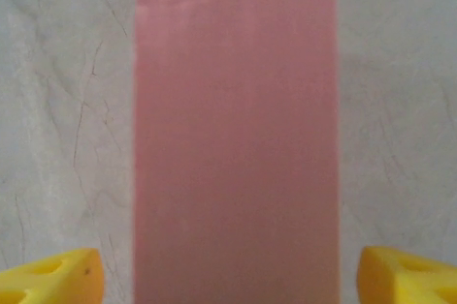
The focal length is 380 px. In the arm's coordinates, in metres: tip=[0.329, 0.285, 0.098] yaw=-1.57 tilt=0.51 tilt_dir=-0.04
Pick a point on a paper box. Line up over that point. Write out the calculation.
Paper box: at (236, 142)
Spot straight below the gripper: (229, 268)
Error right in the picture ≈ 0.001 m
Error up in the picture ≈ 0.030 m
Picture right, in the arm's axes = (cos(yaw), sin(yaw)) = (cos(-1.57), sin(-1.57)) = (0.001, -1.000)
Picture up, in the arm's axes = (-sin(yaw), cos(yaw)) = (1.000, 0.001)
Move = error right · picture right + error up · picture up = 0.001 · (0.001, -1.000) + 0.030 · (1.000, 0.001) = (0.030, -0.001) m
Goal = tip + move = (0.329, 0.285) + (0.030, -0.001) = (0.359, 0.284) m
Length of the move = √(0.030² + (-0.001)²) = 0.030 m
Lined up before moving (within 0.02 m)? 0.030 ≥ 0.02, so no
